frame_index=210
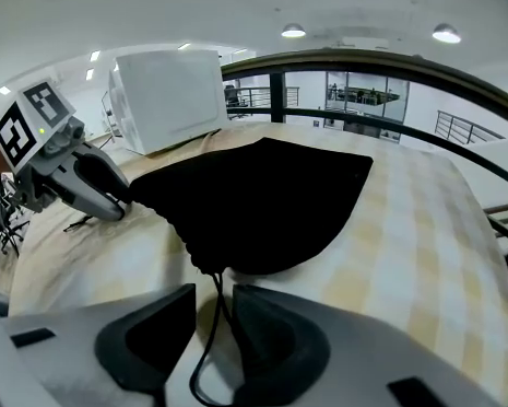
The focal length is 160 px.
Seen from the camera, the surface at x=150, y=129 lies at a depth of 32 cm.
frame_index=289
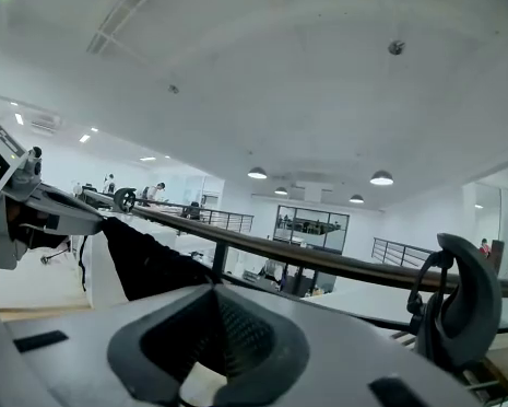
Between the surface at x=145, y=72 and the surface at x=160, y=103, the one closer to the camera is the surface at x=145, y=72.
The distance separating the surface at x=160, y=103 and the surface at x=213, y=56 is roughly 134 cm.
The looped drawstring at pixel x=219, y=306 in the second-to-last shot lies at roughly 10 cm from the camera.
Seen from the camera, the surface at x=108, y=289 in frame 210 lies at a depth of 10 cm.
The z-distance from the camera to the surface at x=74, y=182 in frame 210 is 11 cm.
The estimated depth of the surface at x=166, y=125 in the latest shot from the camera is 294 cm.
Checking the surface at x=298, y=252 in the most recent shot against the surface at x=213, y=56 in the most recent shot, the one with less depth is the surface at x=298, y=252 in the most recent shot.
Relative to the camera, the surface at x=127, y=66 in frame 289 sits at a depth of 169 cm.
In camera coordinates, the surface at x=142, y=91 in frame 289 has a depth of 215 cm.
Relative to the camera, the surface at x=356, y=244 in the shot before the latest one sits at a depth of 14 cm.
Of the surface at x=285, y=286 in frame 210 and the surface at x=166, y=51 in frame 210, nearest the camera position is the surface at x=285, y=286 in frame 210.
